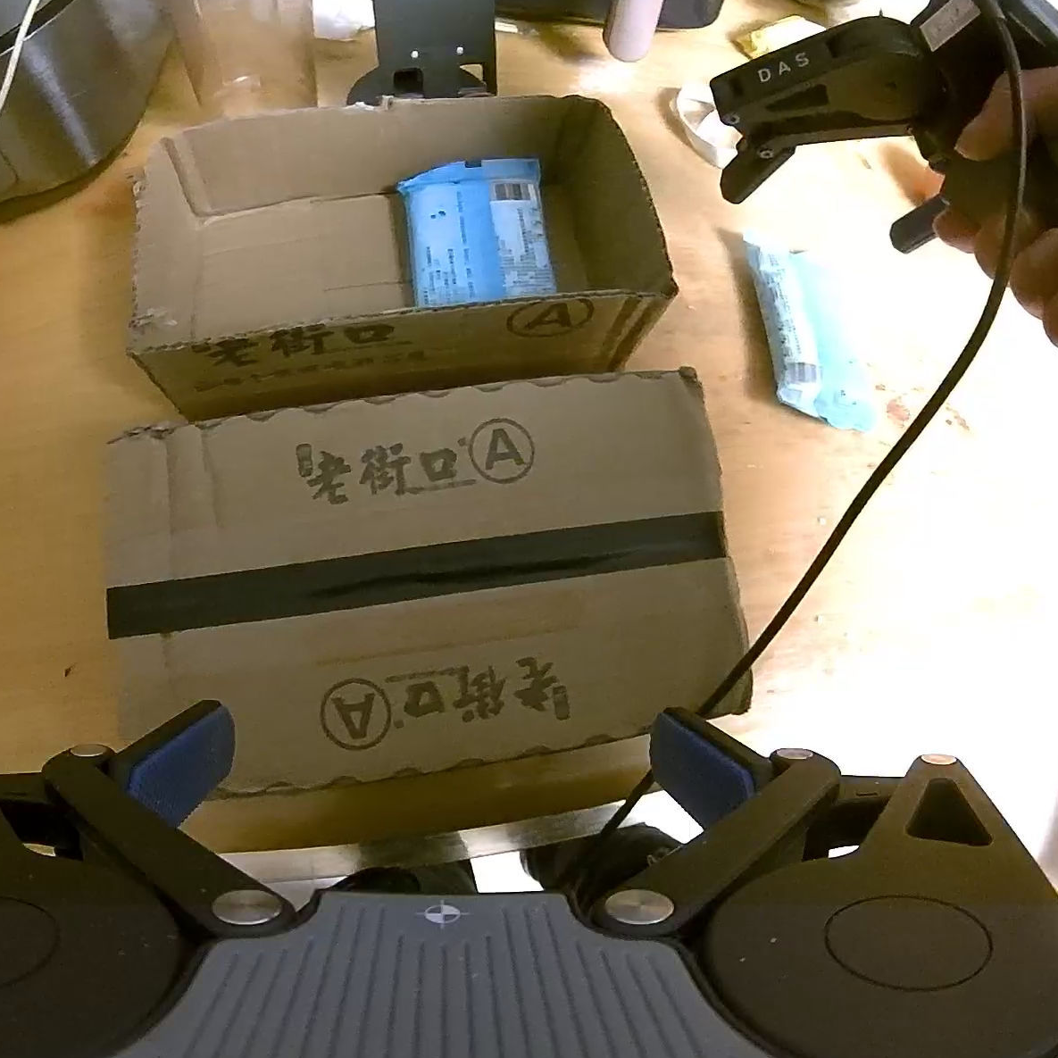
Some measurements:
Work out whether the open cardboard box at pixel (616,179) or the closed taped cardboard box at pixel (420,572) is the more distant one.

The open cardboard box sits farther back.

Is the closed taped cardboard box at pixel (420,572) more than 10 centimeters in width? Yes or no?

yes

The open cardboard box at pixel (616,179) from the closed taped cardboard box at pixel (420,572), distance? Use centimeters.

That's roughly 22.8 centimeters.

